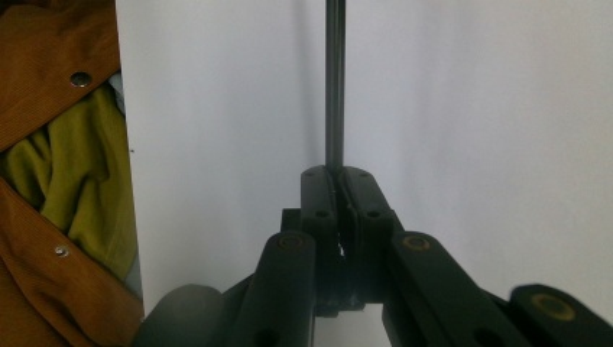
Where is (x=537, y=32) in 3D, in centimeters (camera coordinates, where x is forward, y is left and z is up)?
(15.5, -11.5, 7.0)

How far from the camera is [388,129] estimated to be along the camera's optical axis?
167mm

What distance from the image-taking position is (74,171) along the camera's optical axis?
0.239m

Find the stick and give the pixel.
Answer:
(333, 87)

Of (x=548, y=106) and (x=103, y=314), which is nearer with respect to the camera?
(x=548, y=106)

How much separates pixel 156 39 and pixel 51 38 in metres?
0.152

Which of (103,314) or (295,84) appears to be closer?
(295,84)

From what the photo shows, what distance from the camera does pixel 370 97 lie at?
6.59 inches

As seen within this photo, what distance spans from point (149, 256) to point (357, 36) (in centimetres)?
17.4

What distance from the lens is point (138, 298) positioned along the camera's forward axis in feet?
0.853

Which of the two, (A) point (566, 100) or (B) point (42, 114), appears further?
(B) point (42, 114)

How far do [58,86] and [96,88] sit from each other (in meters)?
0.025

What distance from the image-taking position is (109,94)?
261 millimetres

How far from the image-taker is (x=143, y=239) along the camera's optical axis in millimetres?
186

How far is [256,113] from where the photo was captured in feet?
0.579

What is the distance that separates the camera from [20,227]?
0.227m

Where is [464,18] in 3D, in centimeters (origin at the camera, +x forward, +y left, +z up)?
(15.9, -8.1, 7.9)

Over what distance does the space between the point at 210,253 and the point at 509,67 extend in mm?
189
